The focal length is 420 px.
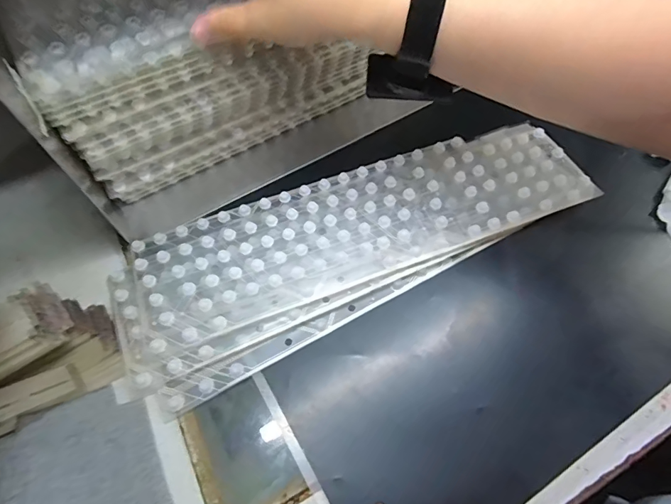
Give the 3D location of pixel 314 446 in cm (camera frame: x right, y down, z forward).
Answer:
(-1.4, 13.1, 27.9)

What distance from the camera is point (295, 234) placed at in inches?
14.14

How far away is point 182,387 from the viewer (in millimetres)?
303

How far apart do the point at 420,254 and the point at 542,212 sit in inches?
4.68

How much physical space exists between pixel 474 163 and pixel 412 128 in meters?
0.143

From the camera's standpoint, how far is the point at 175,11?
0.322 meters

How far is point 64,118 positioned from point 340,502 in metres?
0.332

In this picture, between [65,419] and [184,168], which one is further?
[184,168]

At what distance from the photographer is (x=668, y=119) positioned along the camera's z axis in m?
0.253

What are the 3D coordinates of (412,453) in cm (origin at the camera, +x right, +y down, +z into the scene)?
(5.2, 13.5, 27.8)

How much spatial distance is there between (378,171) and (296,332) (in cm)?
17.2

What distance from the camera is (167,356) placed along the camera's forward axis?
30.9cm

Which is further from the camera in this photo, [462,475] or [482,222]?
[482,222]

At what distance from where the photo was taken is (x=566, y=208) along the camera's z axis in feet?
1.211

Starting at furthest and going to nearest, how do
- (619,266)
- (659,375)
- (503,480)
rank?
(619,266)
(659,375)
(503,480)

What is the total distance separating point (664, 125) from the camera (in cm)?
25.7

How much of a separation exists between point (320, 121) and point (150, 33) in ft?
0.628

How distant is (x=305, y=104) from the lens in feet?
1.420

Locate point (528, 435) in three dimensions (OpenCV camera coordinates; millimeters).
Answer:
(129, 123, 278)

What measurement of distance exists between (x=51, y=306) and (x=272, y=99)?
25.7cm

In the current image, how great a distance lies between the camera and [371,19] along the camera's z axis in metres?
0.269

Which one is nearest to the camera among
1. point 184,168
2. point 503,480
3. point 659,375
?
point 503,480

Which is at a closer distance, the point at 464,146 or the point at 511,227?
the point at 511,227
